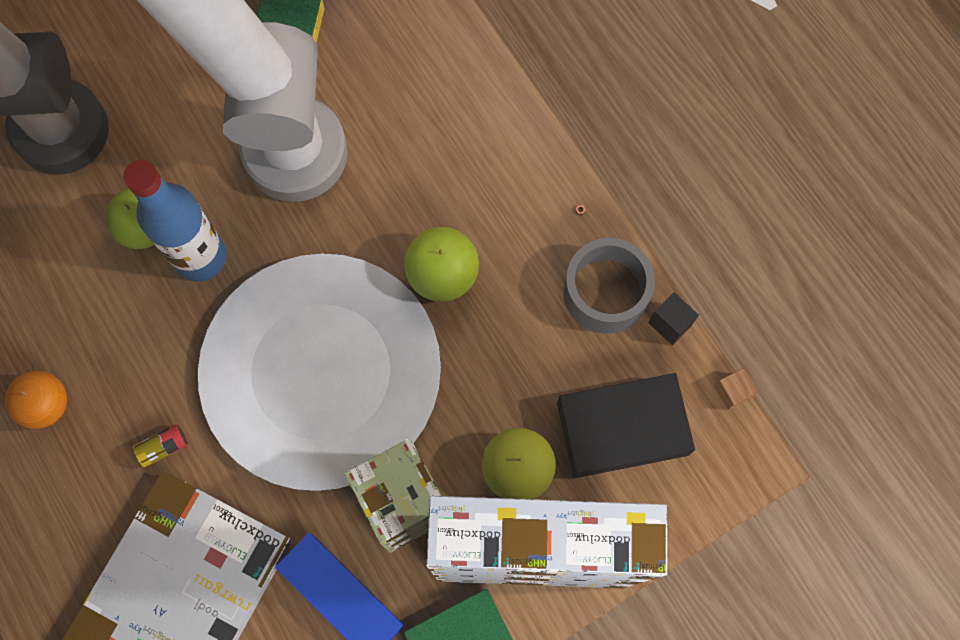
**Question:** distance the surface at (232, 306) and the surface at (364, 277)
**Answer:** 0.5 ft.

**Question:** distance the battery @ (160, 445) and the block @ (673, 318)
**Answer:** 1.8 ft.

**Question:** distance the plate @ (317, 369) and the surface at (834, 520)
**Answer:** 3.9 ft.

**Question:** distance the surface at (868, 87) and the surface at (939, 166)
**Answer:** 0.7 ft.

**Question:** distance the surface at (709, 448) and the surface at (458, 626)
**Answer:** 1.1 ft.

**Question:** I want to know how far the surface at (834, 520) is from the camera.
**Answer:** 6.7 ft.

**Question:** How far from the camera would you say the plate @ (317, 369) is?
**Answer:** 4.0 ft.

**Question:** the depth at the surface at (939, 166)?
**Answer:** 7.3 ft.

